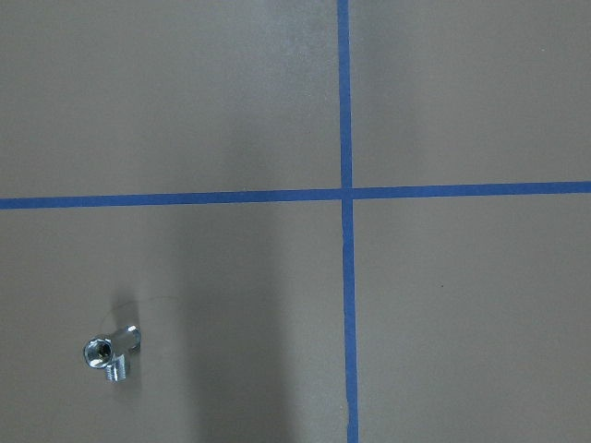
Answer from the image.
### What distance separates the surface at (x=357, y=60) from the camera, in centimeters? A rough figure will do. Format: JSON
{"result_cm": 39}

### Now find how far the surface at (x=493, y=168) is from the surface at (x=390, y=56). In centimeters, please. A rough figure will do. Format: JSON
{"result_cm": 14}

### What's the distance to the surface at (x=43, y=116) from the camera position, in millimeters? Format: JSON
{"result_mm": 404}

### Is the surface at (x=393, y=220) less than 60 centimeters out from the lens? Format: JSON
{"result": true}

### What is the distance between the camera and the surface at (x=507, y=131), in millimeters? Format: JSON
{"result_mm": 380}

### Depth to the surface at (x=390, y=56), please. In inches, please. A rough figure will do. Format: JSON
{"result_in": 15}

